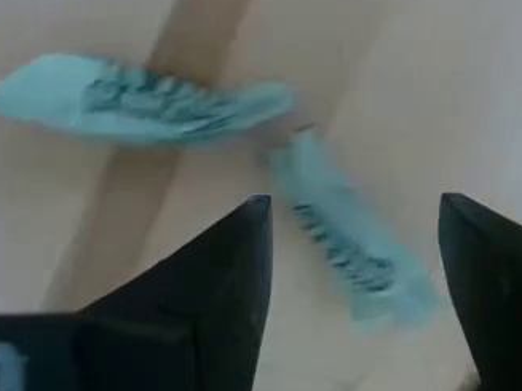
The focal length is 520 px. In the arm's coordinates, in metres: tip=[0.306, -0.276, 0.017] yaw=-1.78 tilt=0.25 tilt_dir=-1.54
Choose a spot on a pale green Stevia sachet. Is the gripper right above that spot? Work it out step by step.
Pale green Stevia sachet: pixel (348, 244)
Spot straight below the gripper: (334, 181)
Offset right in the picture ≈ 0.004 m
Offset up in the picture ≈ -0.017 m
Picture right, in the arm's axes = (cos(yaw), sin(yaw)) = (cos(-1.78), sin(-1.78)) = (-0.208, -0.978)
Picture up, in the arm's axes = (-sin(yaw), cos(yaw)) = (0.978, -0.208)
Move = offset right × picture right + offset up × picture up = 0.004 × (-0.208, -0.978) + (-0.017) × (0.978, -0.208) = (-0.017, 0.000) m
Goal = tip + move = (0.306, -0.276) + (-0.017, 0.000) = (0.289, -0.276) m
Distance to move = √((-0.017)² + 0.000²) = 0.017 m
Lined up (within 0.02 m)? 0.017 < 0.02, so yes
